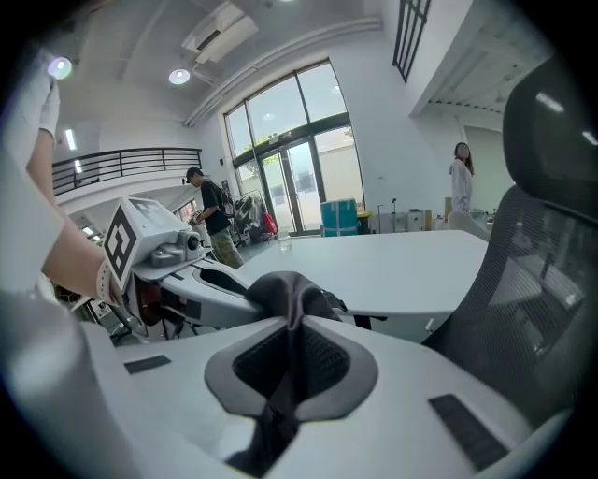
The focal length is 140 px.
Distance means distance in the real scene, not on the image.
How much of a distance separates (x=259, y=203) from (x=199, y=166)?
8.318 feet

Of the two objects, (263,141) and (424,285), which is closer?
(424,285)

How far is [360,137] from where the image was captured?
2.167m

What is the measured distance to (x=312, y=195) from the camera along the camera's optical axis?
3.178 meters

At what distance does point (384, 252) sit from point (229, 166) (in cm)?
440.4

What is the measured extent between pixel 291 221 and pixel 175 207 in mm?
5096

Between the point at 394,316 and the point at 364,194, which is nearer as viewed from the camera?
the point at 394,316

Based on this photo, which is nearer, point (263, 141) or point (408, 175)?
point (408, 175)

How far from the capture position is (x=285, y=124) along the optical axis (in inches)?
106.80

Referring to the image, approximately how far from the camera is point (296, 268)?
21.39 inches

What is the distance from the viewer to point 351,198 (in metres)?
1.943

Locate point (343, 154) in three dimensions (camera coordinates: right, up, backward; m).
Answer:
(0.909, 1.885, -2.591)

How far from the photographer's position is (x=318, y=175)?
9.611ft

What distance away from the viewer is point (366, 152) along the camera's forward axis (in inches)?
88.22

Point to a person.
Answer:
(213,218)

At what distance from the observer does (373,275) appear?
39.7 centimetres

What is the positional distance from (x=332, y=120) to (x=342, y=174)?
118.3cm

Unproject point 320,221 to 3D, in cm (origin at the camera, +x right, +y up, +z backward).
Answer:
(48.4, 56.9, -334.6)
